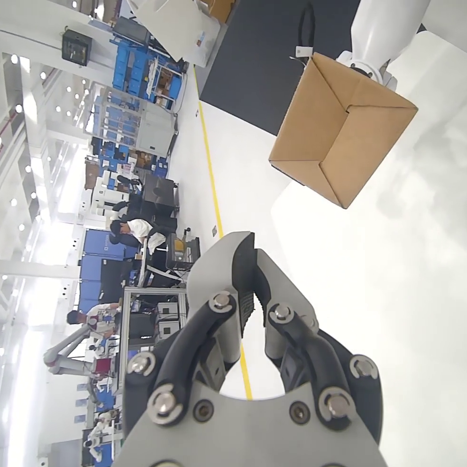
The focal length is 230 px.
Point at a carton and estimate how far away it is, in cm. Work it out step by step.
Location: (341, 130)
Edge pixels: (290, 104), (383, 159)
Size in pixels = √((383 − 290)² + (159 − 104)²) = 108 px
Physical size ≈ 8.2 cm
Distance = focal length × physical size / size in pixels = 230 × 8.2 / 108 = 17.5 cm
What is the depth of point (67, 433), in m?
4.873
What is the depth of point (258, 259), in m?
0.124
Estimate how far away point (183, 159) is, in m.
4.558
